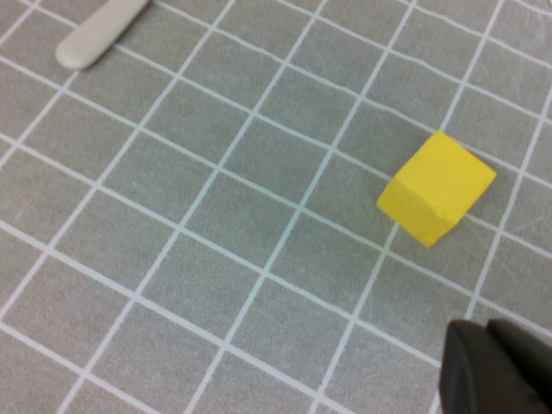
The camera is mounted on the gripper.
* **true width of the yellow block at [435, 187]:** 47 mm.
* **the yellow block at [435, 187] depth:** 239 mm.
